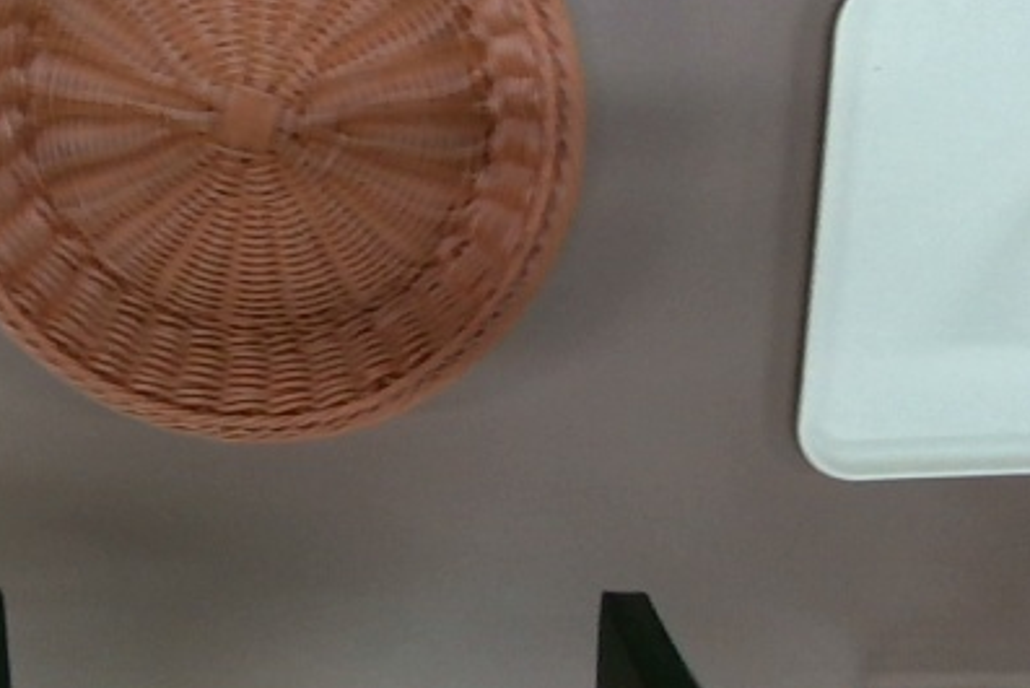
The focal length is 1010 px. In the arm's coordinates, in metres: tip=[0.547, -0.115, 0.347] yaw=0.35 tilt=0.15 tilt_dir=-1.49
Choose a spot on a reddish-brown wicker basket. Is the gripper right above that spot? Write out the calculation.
Reddish-brown wicker basket: at (242, 81)
Going straight down, the gripper lands at: (383, 178)
Gap right in the image ≈ -0.065 m
Gap up in the image ≈ 0.046 m
Image right, in the arm's axes = (cos(yaw), sin(yaw)) = (cos(0.35), sin(0.35)) = (0.939, 0.343)
Image up, in the arm's axes = (-sin(yaw), cos(yaw)) = (-0.343, 0.939)
Move = gap right × image right + gap up × image up = -0.065 × (0.939, 0.343) + 0.046 × (-0.343, 0.939) = (-0.077, 0.021) m
Goal = tip + move = (0.547, -0.115) + (-0.077, 0.021) = (0.470, -0.094) m
Length of the move = √((-0.077)² + 0.021²) = 0.080 m
Lined up (within 0.02 m)? 0.080 ≥ 0.02, so no
